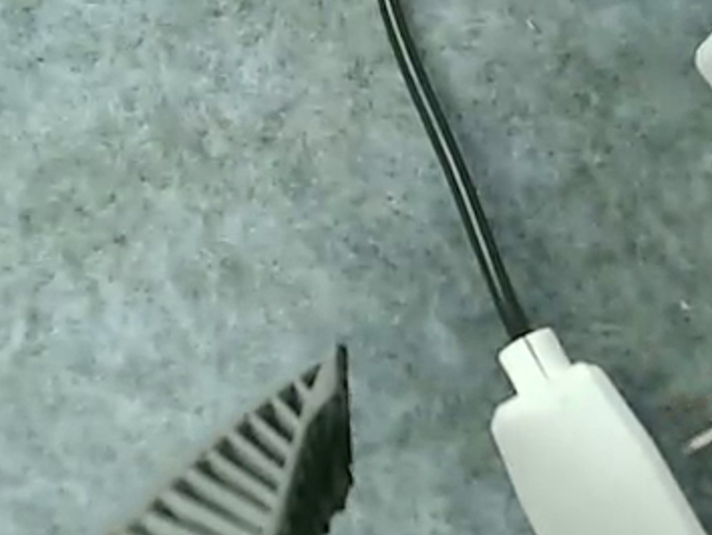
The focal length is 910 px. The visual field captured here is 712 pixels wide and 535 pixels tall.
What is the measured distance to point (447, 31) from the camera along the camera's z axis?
0.531 ft

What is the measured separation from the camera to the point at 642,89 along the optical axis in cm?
15.5

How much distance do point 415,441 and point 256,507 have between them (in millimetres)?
62

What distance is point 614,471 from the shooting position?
0.124 m

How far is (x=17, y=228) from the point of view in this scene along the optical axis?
0.558 ft

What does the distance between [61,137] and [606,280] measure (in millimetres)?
101

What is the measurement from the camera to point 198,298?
0.164 metres

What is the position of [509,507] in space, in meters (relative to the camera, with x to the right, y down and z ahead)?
(0.026, 0.040, 0.152)

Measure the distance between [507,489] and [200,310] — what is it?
0.201ft

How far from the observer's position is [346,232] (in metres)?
0.161

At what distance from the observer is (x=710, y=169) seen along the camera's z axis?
152 millimetres

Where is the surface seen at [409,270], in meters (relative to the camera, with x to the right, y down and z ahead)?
(0.009, 0.001, 0.159)

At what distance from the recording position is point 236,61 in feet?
0.549

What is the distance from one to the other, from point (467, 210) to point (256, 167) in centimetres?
3.9

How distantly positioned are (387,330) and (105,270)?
5.1 cm

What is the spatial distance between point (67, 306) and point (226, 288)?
2.8cm

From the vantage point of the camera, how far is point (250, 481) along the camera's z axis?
0.330 feet

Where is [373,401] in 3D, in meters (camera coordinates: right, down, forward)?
(0.003, 0.023, 0.157)
